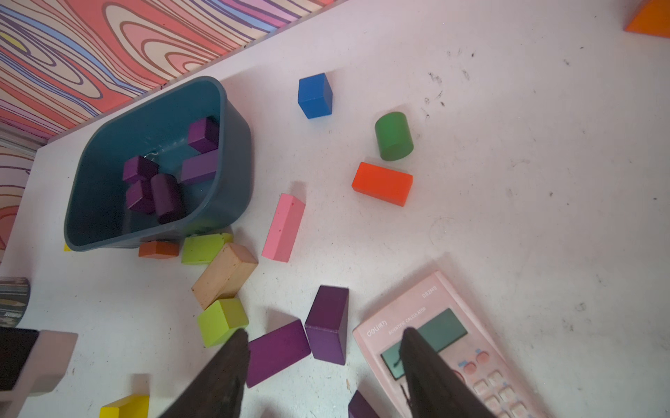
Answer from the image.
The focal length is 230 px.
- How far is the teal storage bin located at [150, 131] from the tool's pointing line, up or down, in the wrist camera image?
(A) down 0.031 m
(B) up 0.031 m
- B
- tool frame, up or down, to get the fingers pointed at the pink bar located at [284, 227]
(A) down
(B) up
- A
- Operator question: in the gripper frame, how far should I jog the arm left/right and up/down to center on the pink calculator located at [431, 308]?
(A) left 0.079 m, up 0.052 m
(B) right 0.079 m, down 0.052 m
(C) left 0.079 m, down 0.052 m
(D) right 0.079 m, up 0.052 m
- B
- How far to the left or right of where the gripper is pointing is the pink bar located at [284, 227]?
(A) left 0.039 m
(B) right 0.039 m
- A
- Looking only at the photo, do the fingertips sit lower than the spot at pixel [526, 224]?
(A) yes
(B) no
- A
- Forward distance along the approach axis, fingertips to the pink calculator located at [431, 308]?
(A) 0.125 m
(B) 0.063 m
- B
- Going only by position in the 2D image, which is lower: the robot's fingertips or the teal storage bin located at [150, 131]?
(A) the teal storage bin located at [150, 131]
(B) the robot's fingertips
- B
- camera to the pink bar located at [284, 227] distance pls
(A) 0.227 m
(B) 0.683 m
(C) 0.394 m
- A
